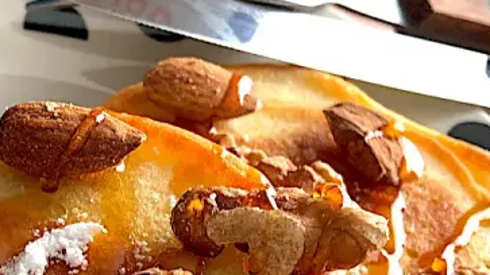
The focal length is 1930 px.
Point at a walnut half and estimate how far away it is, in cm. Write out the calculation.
Position in the image: (280, 227)
Opposite edges: (172, 219), (388, 237)
Size in pixels = √((388 − 172)² + (237 − 219)²) = 217 px
Actual size ≈ 3.2 cm
Depth = focal length × actual size / size in pixels = 1930 × 3.2 / 217 = 28.5 cm
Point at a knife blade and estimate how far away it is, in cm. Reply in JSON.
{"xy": [257, 26], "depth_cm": 34.4}
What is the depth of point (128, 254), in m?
0.290
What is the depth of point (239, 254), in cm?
28.9
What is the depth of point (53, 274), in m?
0.286
